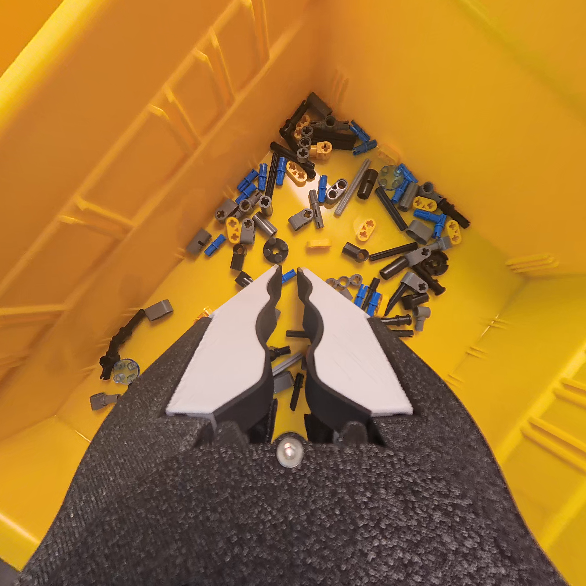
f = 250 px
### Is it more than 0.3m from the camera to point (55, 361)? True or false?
False.

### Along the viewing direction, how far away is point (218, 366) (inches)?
Maybe 3.0in.

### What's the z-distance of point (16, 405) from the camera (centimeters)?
About 12.0cm from the camera.

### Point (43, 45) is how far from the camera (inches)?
Approximately 2.1in.

